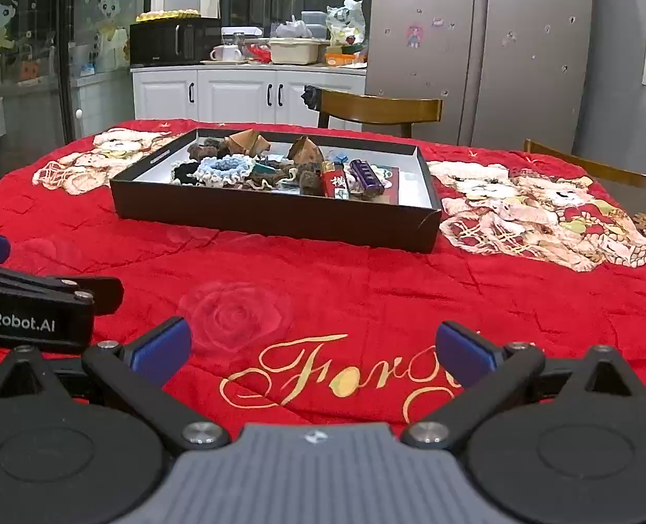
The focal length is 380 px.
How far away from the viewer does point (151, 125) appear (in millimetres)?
710

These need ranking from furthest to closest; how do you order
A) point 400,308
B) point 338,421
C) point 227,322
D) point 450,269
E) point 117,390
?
point 450,269
point 400,308
point 227,322
point 338,421
point 117,390

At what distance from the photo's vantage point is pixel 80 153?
1.774 ft

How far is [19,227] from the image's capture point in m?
0.332

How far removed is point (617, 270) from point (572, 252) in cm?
5.5

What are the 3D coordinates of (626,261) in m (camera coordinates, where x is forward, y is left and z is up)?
(0.332, -0.335, -0.008)

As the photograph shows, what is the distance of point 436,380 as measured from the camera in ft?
0.695

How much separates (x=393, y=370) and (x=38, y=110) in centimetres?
203.6

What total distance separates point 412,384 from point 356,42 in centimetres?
198.3

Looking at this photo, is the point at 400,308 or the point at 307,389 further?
the point at 400,308

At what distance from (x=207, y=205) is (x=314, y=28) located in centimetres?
193.2

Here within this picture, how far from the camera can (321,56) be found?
1.909 meters

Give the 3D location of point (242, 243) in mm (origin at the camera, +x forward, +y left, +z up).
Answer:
(336, 71, 16)

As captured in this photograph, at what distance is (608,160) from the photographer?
45.51 inches

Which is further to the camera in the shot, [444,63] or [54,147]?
[54,147]

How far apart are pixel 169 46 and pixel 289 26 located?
0.677 m

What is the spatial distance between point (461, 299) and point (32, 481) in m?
0.282

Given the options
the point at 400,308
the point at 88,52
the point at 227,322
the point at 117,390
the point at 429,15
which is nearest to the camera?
the point at 117,390

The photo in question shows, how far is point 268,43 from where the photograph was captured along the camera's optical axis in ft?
5.720

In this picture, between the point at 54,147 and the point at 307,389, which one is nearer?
the point at 307,389

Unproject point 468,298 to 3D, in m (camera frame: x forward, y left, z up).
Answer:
(0.281, -0.110, -0.029)

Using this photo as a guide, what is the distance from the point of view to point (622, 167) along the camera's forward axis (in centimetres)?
106.4

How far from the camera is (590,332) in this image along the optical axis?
0.242 metres
